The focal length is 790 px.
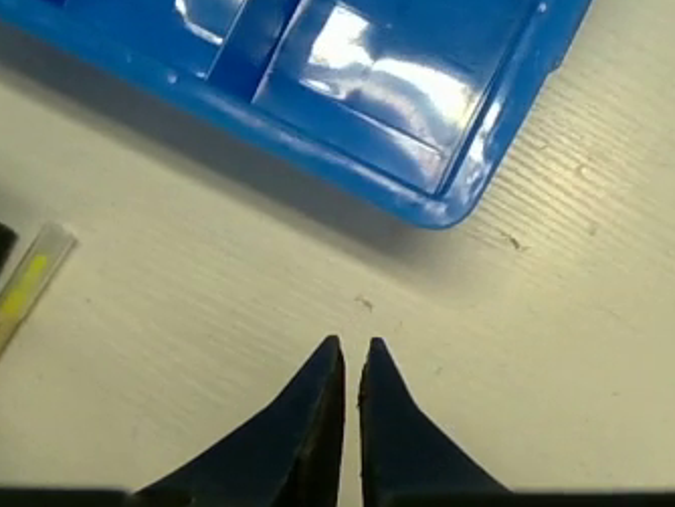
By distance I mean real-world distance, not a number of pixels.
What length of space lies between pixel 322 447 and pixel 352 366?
0.120 feet

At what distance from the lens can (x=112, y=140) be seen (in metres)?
0.315

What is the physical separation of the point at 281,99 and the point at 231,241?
2.27 inches

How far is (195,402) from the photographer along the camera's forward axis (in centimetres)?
31.2

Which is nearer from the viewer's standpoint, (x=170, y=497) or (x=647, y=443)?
(x=170, y=497)

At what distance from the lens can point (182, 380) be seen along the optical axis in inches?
12.29

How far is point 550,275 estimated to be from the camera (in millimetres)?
300

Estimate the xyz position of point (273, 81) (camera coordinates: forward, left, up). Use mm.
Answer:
(305, 24, 65)

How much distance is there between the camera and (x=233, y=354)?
0.310 m

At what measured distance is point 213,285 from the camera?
311 millimetres

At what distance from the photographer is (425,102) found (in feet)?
0.985

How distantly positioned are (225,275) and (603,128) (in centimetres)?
15.6

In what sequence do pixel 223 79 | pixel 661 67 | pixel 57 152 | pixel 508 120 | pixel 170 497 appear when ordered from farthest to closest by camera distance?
pixel 57 152
pixel 661 67
pixel 223 79
pixel 508 120
pixel 170 497

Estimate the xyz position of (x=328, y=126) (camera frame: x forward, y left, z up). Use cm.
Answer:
(30.3, 0.3, 4.8)

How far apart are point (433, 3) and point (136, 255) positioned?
150 millimetres

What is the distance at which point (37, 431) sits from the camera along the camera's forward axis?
317 mm

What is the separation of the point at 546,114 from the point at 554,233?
46 mm

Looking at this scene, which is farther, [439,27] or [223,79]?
[439,27]

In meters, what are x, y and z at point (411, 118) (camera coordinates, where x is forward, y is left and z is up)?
(0.300, -0.028, 0.051)

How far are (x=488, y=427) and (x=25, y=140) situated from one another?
8.36 inches

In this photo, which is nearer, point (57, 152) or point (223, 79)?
point (223, 79)

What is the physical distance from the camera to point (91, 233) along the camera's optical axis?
0.315m

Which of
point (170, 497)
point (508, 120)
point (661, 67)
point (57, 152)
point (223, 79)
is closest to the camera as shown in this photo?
point (170, 497)
